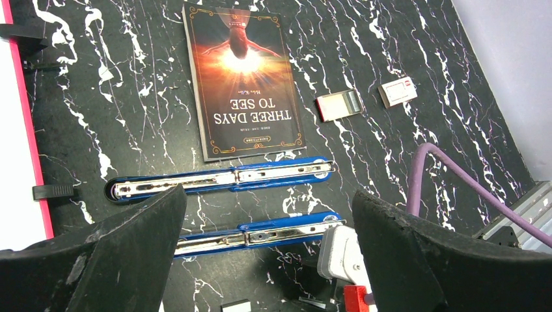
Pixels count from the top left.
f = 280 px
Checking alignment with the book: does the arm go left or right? left
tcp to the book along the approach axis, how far about 9.4 inches
